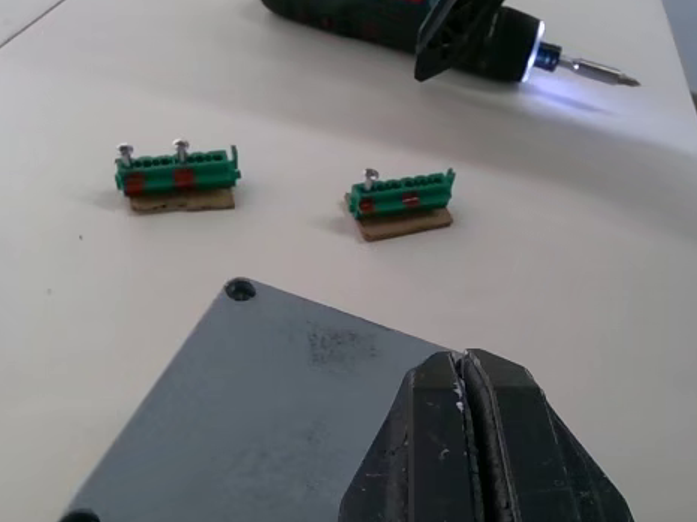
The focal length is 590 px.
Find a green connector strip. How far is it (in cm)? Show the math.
Location: (421, 193)
Edges: (349, 203), (451, 188)
Size in pixels = √((451 - 349)² + (203 - 188)²) = 103 px
True size ≈ 4.3 cm
Distance from the camera = focal length × true size / size in pixels = 590 × 4.3 / 103 = 24.6 cm
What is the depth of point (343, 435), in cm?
12.2
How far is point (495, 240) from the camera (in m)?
0.251
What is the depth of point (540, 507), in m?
0.061
